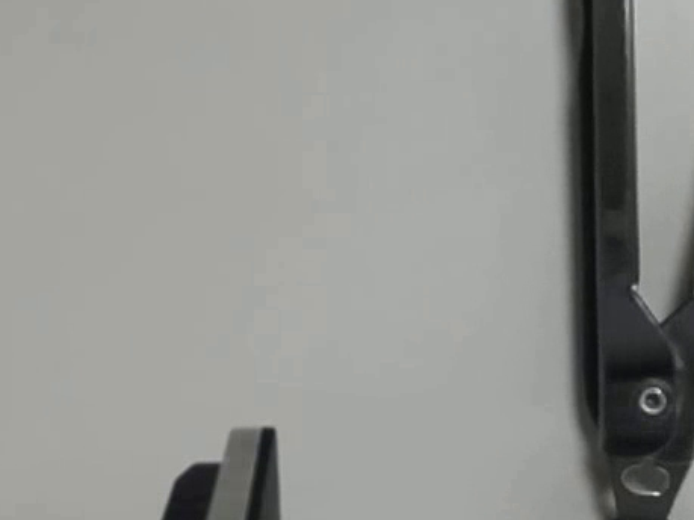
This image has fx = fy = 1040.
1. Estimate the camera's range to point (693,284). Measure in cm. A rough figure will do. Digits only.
21
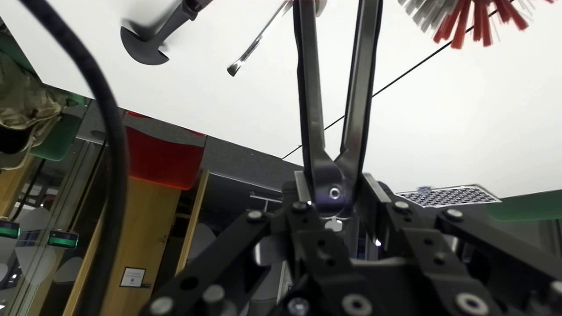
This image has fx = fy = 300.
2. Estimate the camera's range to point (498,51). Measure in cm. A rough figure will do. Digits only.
48
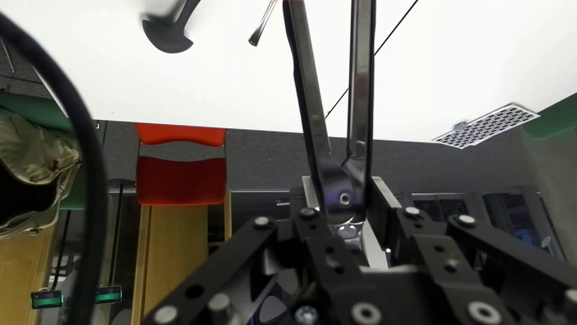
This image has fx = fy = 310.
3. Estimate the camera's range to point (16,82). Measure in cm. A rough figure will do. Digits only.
171
